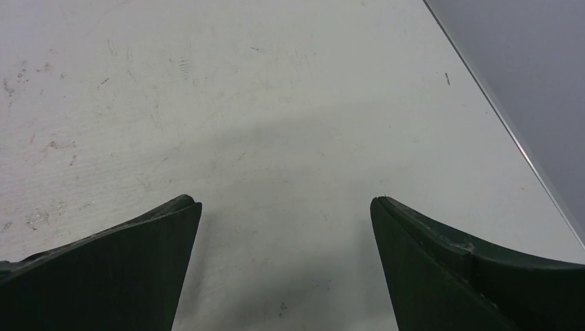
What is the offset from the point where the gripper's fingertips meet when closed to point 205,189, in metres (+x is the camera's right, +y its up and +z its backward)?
(-0.049, 0.003, -0.034)

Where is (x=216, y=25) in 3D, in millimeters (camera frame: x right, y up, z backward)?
(-59, 110, -236)

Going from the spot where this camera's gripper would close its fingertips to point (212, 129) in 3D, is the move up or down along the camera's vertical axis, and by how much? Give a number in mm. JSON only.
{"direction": "up", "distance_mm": 42}

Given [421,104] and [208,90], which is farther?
[421,104]

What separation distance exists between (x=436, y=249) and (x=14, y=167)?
21.7 centimetres

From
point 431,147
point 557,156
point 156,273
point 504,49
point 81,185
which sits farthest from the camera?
point 504,49

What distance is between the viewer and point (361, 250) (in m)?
0.187

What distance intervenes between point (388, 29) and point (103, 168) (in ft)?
0.837

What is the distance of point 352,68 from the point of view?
24.4 cm

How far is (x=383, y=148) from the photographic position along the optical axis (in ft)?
0.720

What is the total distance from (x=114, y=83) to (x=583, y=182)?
1.237ft

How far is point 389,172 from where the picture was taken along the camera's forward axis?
213mm

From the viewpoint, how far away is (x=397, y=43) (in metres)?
0.266

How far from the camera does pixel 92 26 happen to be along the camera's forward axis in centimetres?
21.5

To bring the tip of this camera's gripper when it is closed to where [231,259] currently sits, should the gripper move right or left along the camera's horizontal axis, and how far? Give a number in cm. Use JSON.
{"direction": "left", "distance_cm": 3.1}

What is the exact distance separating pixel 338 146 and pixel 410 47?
13.0cm

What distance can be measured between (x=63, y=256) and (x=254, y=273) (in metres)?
0.112

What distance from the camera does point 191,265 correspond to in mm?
166

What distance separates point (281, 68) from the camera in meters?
0.231

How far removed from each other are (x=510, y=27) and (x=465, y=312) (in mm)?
306

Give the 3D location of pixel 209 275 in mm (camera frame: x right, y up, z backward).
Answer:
(-45, -61, -165)

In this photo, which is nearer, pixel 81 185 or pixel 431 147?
pixel 81 185

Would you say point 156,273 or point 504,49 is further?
point 504,49

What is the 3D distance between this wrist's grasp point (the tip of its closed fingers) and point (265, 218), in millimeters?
39

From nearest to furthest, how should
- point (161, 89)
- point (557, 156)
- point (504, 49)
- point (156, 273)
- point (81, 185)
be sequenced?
1. point (156, 273)
2. point (81, 185)
3. point (161, 89)
4. point (557, 156)
5. point (504, 49)

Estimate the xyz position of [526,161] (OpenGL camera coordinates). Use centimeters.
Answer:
(19.2, 0.3, -24.1)

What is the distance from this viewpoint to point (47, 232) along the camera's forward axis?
159 mm
